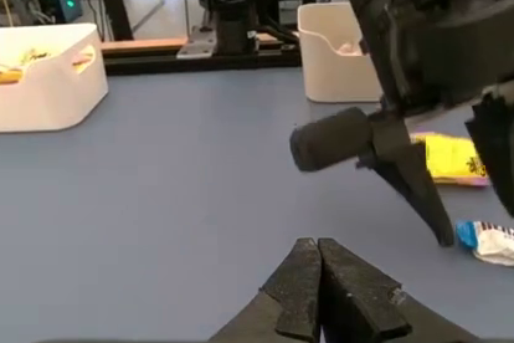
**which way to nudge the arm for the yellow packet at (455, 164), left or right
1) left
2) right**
2

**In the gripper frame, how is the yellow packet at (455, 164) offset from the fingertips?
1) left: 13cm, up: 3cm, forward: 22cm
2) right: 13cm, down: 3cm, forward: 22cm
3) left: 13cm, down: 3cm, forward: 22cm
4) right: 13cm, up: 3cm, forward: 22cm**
2

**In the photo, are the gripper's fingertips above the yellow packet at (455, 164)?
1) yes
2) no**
2

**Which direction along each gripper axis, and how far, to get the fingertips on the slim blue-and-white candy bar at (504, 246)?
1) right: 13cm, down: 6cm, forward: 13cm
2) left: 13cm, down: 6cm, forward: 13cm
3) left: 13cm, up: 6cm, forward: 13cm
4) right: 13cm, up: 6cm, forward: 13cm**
1

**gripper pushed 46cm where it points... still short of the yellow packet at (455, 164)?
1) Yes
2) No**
2

